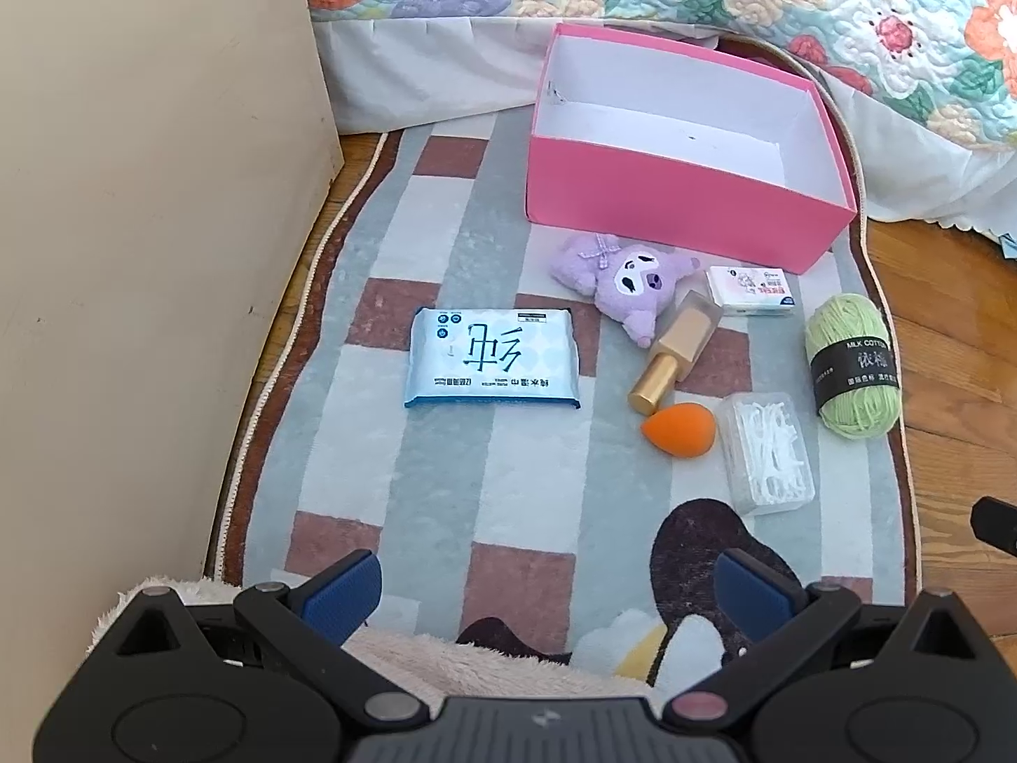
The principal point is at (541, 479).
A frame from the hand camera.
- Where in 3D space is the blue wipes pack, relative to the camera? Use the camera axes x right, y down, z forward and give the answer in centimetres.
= -3.3, -5.2, 35.5
